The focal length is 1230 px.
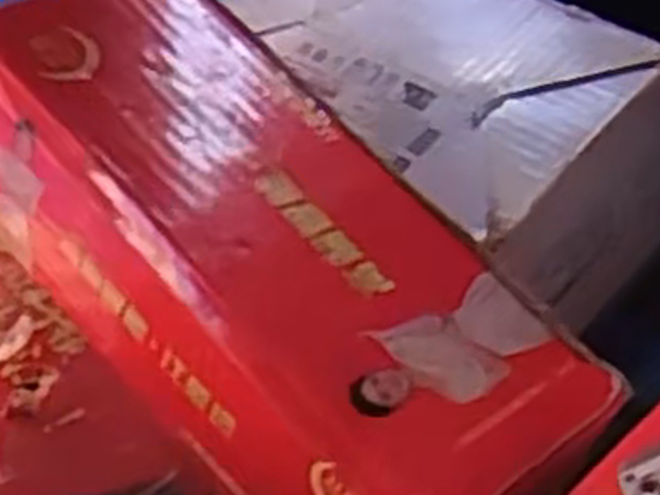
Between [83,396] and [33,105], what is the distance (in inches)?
2.85

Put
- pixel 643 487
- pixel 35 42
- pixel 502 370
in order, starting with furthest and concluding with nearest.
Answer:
pixel 35 42, pixel 502 370, pixel 643 487

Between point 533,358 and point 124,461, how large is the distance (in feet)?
0.336

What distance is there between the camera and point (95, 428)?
0.312 metres

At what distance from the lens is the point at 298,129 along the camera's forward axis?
0.305m

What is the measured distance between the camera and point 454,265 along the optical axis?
286 mm

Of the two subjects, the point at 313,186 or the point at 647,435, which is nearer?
the point at 647,435

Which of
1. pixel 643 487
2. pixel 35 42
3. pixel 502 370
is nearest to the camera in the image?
pixel 643 487

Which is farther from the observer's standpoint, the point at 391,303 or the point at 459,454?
the point at 391,303

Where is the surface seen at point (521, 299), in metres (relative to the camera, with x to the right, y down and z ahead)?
(0.044, 0.012, 0.285)

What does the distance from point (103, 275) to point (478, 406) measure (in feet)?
0.293

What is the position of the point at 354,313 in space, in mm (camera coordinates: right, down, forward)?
(6, 14, 270)

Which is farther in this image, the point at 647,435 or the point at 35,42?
the point at 35,42

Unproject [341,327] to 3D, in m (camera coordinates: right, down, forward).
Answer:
(0.003, 0.017, 0.267)

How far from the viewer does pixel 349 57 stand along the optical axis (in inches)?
14.07

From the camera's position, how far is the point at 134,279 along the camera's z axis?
0.280 m

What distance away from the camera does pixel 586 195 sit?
0.324m

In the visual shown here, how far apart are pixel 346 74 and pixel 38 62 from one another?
8.9 cm

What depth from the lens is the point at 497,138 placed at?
12.70 inches

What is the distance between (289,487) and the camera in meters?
0.260

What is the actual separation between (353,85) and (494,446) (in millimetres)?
130

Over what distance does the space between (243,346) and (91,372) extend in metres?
0.070

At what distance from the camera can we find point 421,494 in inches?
9.47
